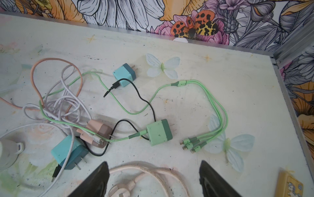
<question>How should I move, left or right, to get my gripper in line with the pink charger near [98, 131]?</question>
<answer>Should be left.</answer>
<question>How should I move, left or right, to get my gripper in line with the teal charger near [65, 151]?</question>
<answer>Should be left.</answer>
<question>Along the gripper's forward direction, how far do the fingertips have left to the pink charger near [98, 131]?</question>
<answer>Approx. 10.9cm.</answer>
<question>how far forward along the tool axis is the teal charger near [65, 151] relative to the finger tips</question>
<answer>Around 8.2cm to go.</answer>
